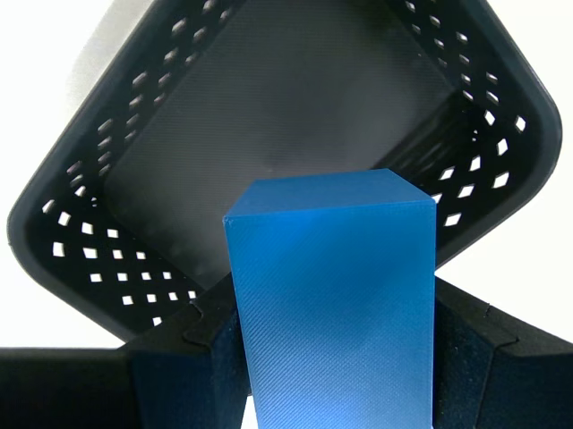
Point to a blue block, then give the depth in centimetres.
(333, 296), 6.9cm
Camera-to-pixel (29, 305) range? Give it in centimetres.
21.0cm
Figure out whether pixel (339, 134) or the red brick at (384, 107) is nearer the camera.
There isn't a red brick in this view.
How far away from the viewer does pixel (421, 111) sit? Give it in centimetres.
16.3cm
